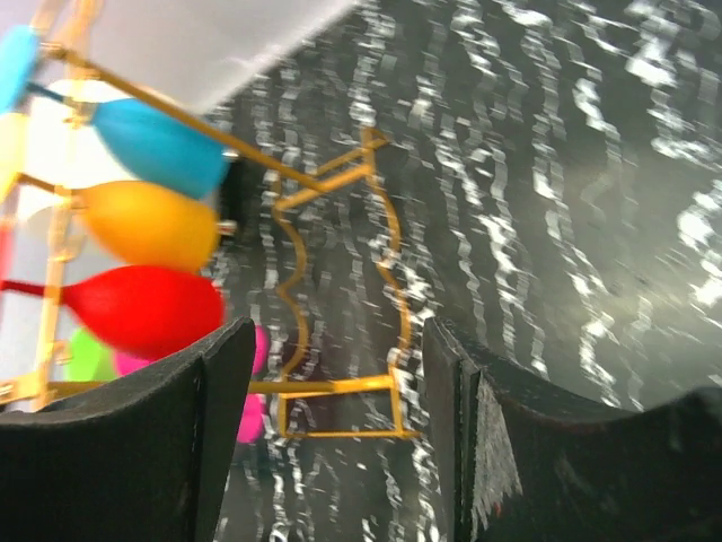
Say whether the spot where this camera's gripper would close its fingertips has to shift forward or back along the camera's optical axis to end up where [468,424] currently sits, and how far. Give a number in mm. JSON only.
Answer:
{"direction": "back", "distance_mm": 58}

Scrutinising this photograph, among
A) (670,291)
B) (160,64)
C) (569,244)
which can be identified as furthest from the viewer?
(160,64)

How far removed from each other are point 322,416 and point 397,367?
0.387 feet

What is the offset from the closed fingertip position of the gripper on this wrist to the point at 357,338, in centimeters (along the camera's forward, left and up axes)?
(36.1, -0.3, -5.5)

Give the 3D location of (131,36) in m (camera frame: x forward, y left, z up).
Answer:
(0.677, 0.356, 0.368)

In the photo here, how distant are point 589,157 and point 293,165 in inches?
15.25

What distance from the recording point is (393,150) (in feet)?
1.744

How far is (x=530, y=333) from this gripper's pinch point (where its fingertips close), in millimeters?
298

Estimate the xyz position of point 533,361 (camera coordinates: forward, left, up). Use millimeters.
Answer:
(392, -152, -77)

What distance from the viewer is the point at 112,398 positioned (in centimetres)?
7.8

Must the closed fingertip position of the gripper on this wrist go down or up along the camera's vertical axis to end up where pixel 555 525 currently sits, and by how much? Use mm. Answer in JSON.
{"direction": "down", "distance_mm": 18}

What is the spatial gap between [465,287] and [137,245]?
0.301m

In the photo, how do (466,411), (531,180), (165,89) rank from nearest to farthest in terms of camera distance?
(466,411) → (531,180) → (165,89)

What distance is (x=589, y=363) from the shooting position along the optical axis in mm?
366

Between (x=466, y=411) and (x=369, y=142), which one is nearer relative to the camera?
(x=466, y=411)

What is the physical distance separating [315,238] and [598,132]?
0.340 meters

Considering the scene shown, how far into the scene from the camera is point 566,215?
399 mm

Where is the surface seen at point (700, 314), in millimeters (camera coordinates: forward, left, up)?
(328, -253, -29)

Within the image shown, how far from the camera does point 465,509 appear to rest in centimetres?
9.5

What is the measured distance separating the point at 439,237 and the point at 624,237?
0.172 metres

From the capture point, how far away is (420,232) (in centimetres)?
48.7

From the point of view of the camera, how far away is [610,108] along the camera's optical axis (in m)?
0.393

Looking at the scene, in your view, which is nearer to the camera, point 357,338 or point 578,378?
point 578,378

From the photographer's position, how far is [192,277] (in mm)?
378

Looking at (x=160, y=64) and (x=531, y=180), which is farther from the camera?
(x=160, y=64)

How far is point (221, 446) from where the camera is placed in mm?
110

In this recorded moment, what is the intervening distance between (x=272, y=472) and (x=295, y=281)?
0.240 meters
